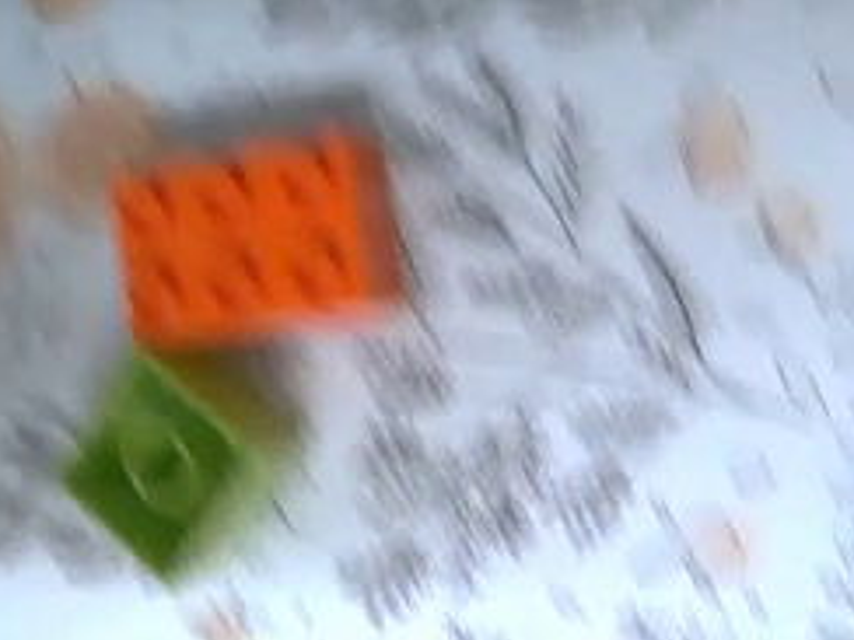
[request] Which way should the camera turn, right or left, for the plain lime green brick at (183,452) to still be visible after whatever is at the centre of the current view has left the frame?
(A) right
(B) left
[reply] (B) left
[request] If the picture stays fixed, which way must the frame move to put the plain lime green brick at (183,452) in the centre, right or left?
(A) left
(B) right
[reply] (A) left
